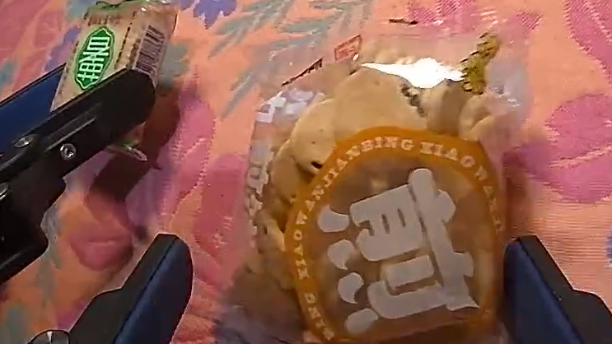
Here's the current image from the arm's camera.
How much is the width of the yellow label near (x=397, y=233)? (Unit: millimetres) The yellow label near (x=397, y=233): about 47 millimetres.
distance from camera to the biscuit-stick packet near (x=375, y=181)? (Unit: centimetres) The biscuit-stick packet near (x=375, y=181) sits about 10.2 centimetres away.
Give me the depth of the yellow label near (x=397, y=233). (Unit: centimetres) About 9.9 centimetres.
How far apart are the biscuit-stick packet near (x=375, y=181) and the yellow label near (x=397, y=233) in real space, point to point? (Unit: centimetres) Just about 1.2 centimetres.
